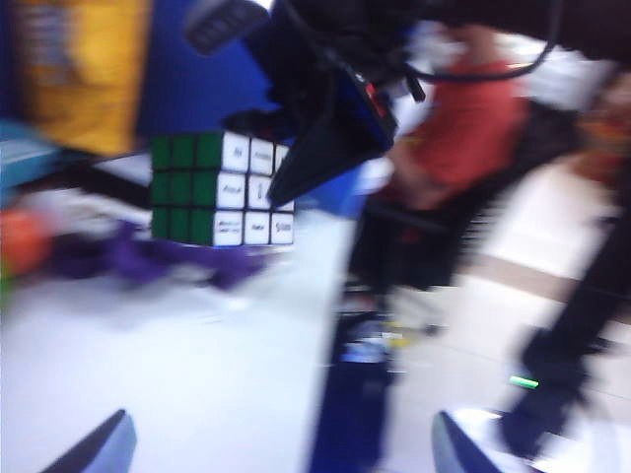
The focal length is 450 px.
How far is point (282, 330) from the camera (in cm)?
59.2
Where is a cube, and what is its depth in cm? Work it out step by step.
Position in the image: (257, 221)
Edge pixels: (256, 212), (256, 243)
Span in pixels = 243 − 212 = 31 px
Physical span ≈ 1.6 cm
Depth = focal length × physical span / span in pixels = 450 × 1.6 / 31 = 23.2 cm
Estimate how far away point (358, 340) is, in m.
1.145
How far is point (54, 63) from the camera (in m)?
0.709
